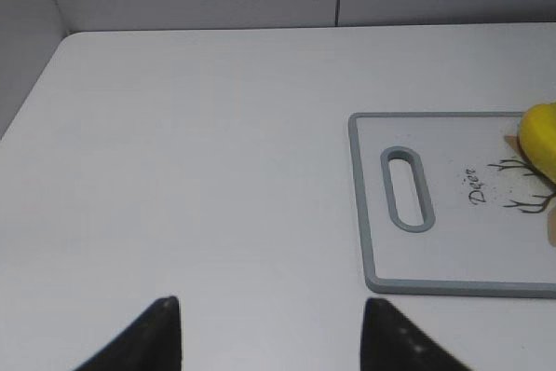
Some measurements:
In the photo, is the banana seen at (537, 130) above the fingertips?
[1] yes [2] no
1
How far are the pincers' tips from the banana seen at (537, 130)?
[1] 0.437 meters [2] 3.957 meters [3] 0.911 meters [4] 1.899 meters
1
